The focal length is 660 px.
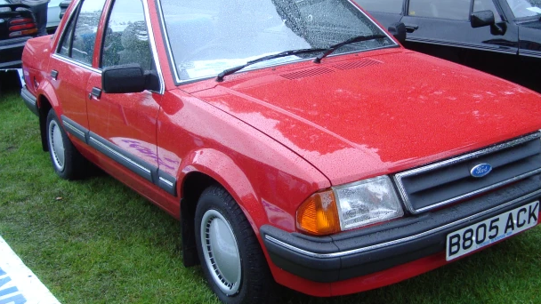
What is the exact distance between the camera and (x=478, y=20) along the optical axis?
4.95 m

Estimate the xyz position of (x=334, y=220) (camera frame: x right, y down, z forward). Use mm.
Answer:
(248, 269, 2556)

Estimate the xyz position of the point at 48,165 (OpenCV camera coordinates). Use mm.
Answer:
(-1894, 116, 5681)

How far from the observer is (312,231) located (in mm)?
2580

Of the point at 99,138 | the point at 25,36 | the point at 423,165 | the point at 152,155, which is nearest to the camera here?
the point at 423,165

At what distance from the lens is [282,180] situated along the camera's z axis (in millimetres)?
2616

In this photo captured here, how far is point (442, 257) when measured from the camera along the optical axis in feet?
9.02

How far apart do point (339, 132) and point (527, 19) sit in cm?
299

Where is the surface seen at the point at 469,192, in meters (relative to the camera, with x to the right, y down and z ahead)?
(0.84, 0.17, 2.76)

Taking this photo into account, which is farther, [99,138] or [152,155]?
[99,138]

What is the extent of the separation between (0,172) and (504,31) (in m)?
4.27

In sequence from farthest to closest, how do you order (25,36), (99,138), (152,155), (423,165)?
1. (25,36)
2. (99,138)
3. (152,155)
4. (423,165)

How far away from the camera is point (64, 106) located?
4.74 metres

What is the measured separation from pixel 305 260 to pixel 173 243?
1.67m

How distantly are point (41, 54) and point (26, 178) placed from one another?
1012mm

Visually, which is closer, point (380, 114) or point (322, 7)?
point (380, 114)

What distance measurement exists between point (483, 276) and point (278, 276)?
1193 millimetres

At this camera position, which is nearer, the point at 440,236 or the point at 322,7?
the point at 440,236

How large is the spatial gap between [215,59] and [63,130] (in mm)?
1877

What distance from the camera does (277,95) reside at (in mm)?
3207

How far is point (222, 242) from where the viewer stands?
3.15 m

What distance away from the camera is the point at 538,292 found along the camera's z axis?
316 centimetres

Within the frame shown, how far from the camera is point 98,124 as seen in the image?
4195mm
